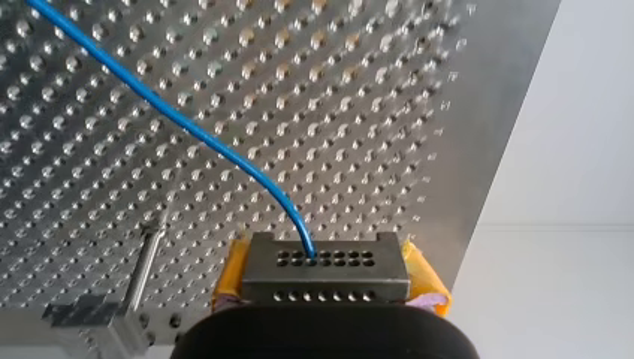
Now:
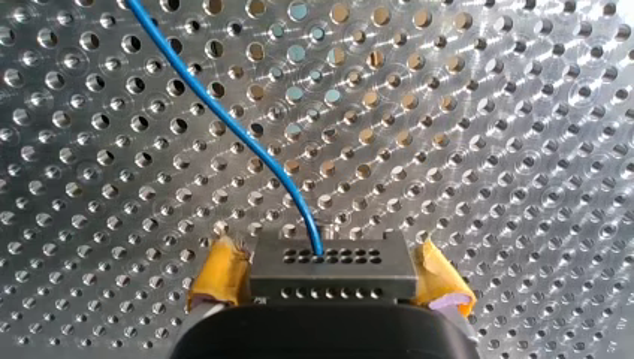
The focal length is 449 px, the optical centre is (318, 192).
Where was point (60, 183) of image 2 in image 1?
out of view
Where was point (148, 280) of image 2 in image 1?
[33, 267]
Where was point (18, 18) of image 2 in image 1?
out of view
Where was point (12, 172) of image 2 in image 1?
out of view
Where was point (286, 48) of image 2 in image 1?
[84, 118]
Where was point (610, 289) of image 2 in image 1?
hidden
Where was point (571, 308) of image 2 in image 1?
hidden
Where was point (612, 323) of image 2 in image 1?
hidden
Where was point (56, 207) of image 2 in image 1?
out of view
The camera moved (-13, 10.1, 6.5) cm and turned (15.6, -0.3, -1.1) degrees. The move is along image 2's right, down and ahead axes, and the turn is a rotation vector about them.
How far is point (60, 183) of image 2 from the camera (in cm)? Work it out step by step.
Same point in image 1: out of view, so can't triangulate
Depth ~ 25.1 cm
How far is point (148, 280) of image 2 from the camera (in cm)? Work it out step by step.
Same point in image 1: (33, 267)
Lens distortion: small
With the camera's turn undone = (33, 267) rotated by (-15.6, 0.3, 1.1) degrees = (9, 395)
Parallax in x = 9 - 148 = -139 px
Pixels from centre = 9 - 318 = -309 px
Depth = (focal length * move right - pixels from centre * move ahead) / parallax = (449 * (-13) - (-309) * 6.5) / (-139) = (-5837 - (-2008.5)) / (-139) = -3828.5 / (-139) = 27.5 cm
